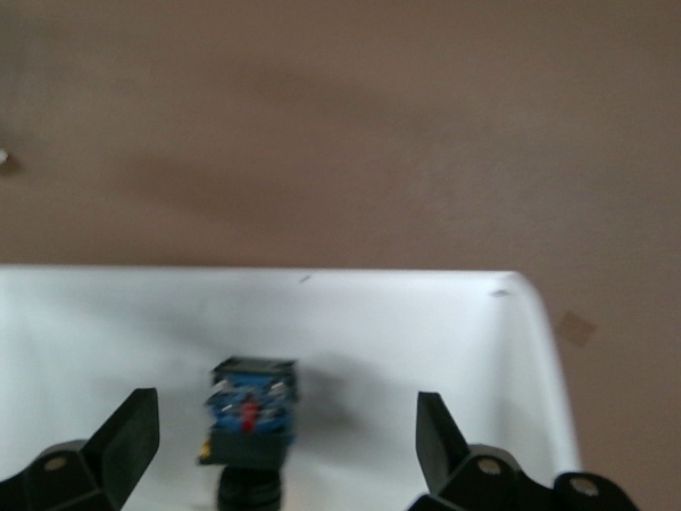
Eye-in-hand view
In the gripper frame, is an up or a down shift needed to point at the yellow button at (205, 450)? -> down
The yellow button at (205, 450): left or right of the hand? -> left
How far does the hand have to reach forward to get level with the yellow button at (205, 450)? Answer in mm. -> 21
